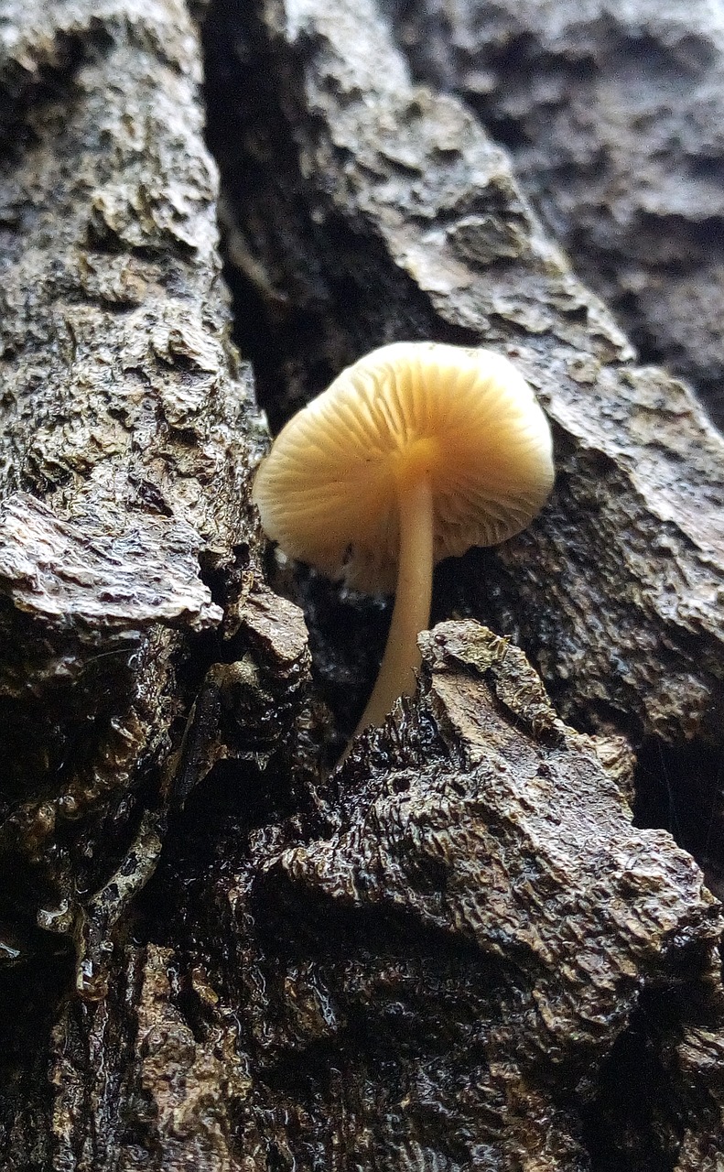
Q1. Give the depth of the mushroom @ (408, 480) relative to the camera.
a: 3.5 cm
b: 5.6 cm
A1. b

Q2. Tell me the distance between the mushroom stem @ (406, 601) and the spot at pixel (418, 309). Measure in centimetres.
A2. 1.8 cm

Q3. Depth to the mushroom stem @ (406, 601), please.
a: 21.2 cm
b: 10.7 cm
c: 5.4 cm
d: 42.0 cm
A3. c

